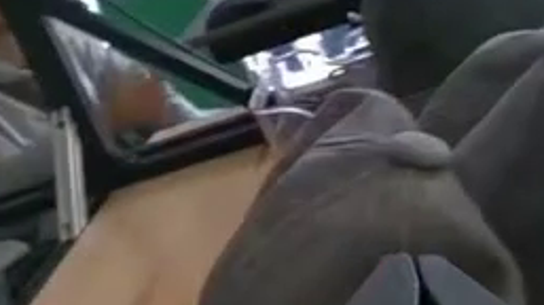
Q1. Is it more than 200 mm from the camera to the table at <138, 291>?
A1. yes

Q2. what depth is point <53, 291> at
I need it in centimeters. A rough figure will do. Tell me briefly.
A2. The camera is separated from point <53, 291> by 62 cm.

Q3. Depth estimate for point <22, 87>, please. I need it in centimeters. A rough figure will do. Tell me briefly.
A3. Looking through the camera, point <22, 87> is about 161 cm away.

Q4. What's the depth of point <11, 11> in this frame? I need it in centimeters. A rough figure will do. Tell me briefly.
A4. In camera coordinates, point <11, 11> has a depth of 76 cm.

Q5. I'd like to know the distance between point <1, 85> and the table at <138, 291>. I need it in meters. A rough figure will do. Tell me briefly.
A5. The distance separating point <1, 85> and the table at <138, 291> is roughly 1.19 m.

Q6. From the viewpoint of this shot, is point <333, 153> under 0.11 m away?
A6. no

